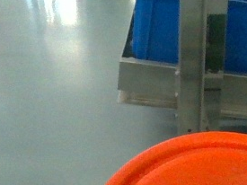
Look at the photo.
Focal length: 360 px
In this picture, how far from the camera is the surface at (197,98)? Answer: 29.6 in
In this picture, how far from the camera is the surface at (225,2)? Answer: 25.1 in
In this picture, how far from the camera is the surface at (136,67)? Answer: 31.8 in
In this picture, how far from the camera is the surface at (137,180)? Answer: 2.6 in
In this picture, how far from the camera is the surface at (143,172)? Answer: 2.6 in
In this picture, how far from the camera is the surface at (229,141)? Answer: 2.6 in
